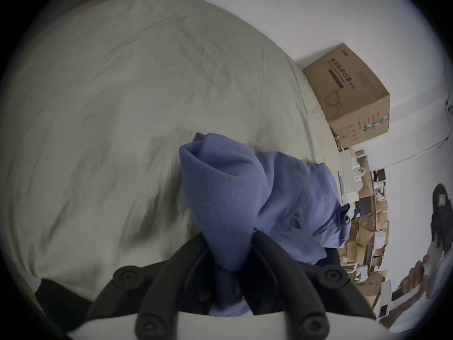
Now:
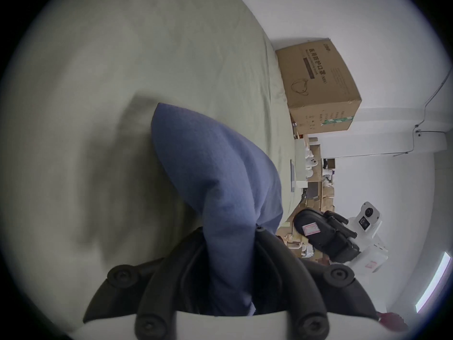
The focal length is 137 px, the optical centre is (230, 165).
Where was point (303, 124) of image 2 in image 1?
[345, 136]
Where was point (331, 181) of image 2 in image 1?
[383, 194]
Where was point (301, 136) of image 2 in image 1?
[346, 149]
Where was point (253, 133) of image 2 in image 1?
[297, 142]
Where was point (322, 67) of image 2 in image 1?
[347, 74]
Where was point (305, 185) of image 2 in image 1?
[357, 198]
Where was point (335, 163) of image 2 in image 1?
[385, 173]
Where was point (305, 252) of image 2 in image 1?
[359, 276]
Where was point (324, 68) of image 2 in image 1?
[349, 75]
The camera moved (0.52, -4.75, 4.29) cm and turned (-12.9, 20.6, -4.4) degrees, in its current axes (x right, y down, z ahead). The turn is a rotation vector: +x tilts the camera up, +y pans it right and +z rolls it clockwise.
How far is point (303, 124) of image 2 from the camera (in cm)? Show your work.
Match in image 1: (345, 136)
Lens distortion: too large to triangulate
Depth ≈ 94.7 cm
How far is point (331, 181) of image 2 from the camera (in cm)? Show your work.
Match in image 1: (383, 194)
Lens distortion: too large to triangulate
Depth ≈ 225.3 cm
